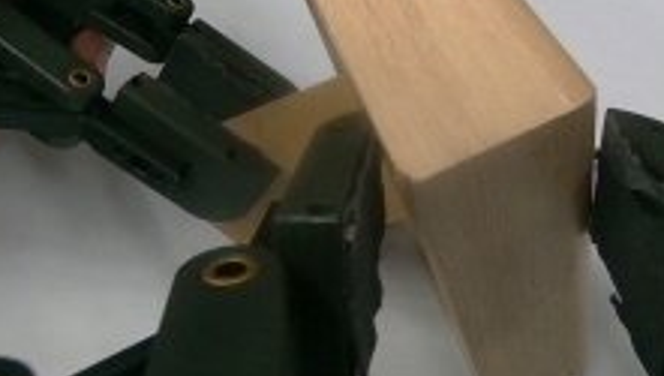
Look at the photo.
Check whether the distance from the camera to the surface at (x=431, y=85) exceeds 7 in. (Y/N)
N
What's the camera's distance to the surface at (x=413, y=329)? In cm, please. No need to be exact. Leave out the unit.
19
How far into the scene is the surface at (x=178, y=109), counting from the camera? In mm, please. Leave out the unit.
155
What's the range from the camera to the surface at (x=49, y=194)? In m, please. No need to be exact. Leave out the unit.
0.24
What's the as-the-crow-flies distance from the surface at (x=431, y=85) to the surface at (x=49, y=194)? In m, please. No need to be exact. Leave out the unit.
0.19
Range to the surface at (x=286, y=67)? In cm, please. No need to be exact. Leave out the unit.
27
